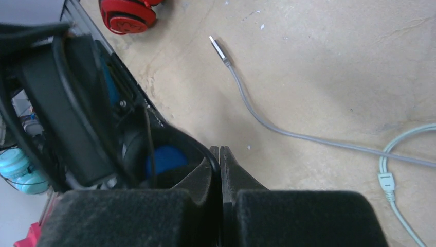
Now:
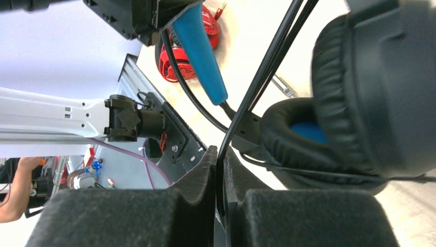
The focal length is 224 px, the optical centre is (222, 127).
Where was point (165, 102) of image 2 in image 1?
[113, 53]
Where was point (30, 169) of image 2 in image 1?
out of view
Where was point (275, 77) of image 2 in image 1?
[217, 44]
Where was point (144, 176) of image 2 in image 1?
hidden
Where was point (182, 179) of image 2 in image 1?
on the gripper
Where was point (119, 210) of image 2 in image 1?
on the gripper
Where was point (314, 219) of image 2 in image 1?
on the gripper
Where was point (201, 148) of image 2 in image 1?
[148, 105]
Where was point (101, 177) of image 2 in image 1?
hidden
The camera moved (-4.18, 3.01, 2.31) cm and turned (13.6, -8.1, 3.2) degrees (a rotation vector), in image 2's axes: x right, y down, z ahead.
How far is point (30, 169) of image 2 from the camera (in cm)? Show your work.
Same point in image 1: out of view, so can't triangulate
Depth ~ 130.0 cm
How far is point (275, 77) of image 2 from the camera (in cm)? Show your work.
Same point in image 1: (217, 44)
Lens distortion: small
Without the rotation = (217, 44) rotated by (-13.6, 8.1, -3.2) degrees = (245, 100)
Parallax in x = 245 - 275 = -30 px
Pixels from centre = 245 - 222 = 23 px
Depth = (focal length * move right - pixels from centre * move ahead) / parallax = (224 * (-4.18) - 23 * 2.31) / (-30) = (-936.32 - 53.13) / (-30) = -989.45 / (-30) = 33.0 cm
